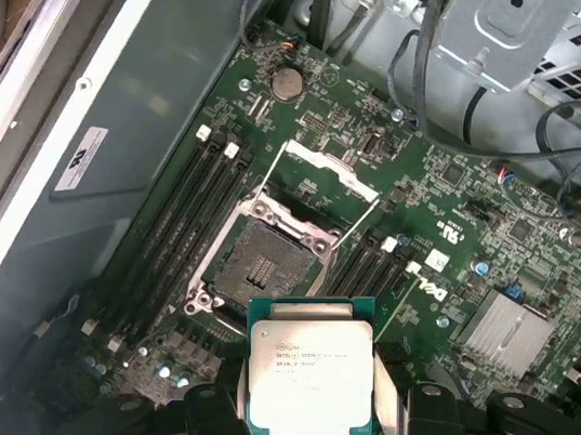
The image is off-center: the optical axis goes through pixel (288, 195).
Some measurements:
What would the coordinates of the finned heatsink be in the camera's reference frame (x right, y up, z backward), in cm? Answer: (14.1, -8.8, -27.7)
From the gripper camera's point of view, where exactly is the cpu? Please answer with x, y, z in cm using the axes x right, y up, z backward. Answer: (0.9, -5.9, -14.4)
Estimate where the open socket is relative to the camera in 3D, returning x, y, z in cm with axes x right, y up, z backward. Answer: (-1.4, -4.3, -28.7)
